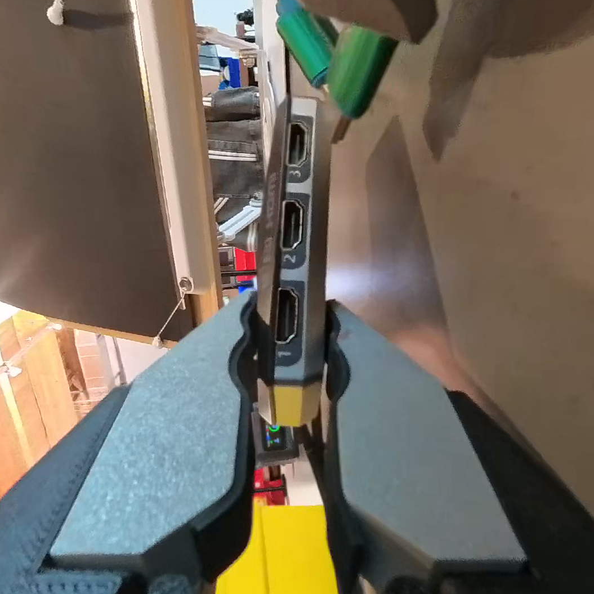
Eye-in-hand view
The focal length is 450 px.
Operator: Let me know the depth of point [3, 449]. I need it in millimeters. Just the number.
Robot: 4229
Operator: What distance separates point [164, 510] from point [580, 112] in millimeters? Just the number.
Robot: 85
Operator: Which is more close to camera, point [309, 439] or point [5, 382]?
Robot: point [309, 439]
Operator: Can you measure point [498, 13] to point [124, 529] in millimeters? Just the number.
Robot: 108
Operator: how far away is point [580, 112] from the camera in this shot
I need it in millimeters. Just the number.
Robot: 69
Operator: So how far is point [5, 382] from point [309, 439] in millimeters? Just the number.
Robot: 4678
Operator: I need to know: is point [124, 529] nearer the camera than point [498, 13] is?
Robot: Yes
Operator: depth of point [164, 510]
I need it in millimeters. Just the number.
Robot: 66
